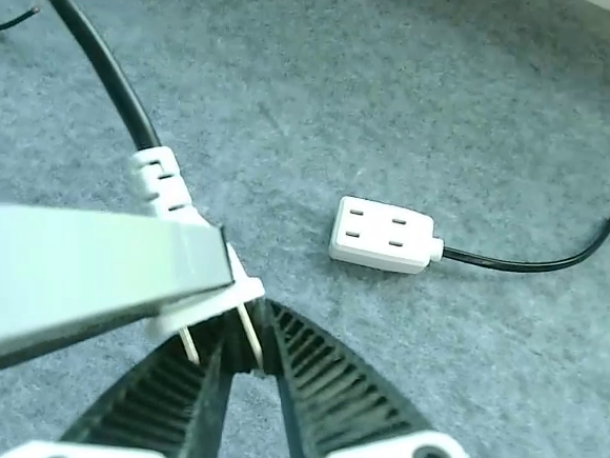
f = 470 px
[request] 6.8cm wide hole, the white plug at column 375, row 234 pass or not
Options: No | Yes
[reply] Yes
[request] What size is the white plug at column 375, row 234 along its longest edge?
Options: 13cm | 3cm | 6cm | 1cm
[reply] 6cm
